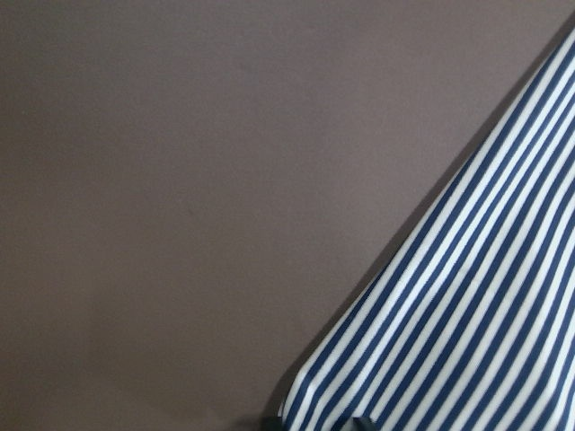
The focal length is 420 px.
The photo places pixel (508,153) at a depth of 0.170 m.
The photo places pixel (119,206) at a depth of 0.173 m.
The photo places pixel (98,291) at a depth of 0.168 m.
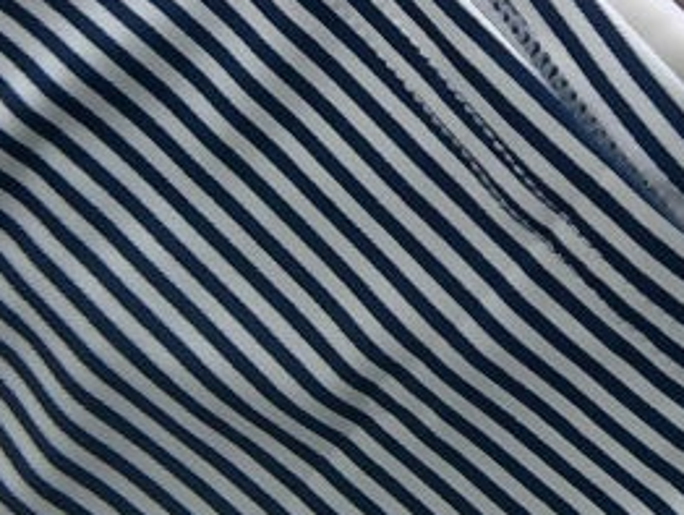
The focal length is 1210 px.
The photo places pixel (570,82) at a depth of 0.214 m.
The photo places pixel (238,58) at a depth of 0.231 m.
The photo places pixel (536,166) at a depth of 0.215 m.
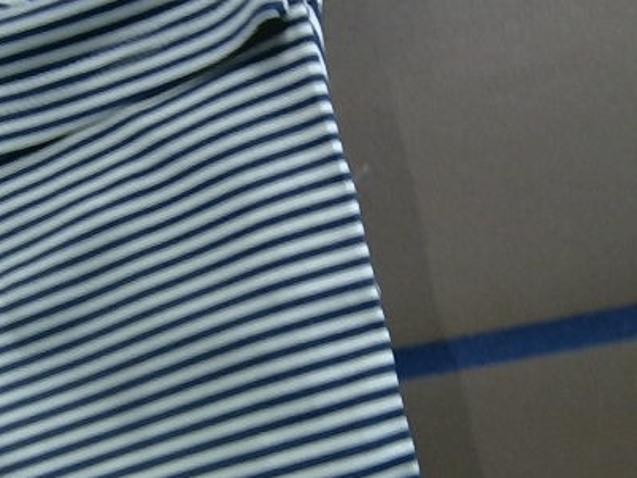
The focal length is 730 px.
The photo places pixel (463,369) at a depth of 0.216 m.
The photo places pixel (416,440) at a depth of 0.216 m.
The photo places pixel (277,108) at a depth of 0.225 m.
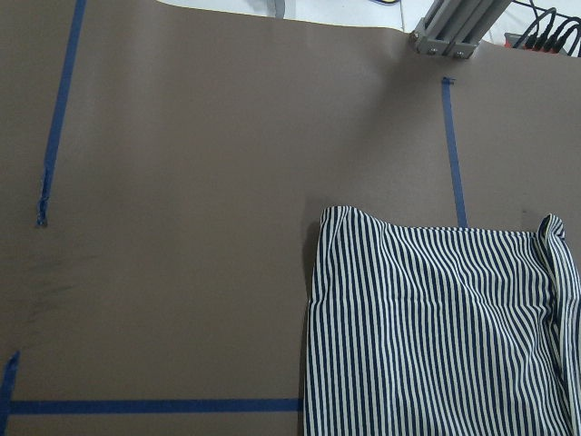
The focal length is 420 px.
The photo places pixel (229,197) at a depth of 0.399 m.
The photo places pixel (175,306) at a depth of 0.361 m.
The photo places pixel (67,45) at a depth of 0.423 m.
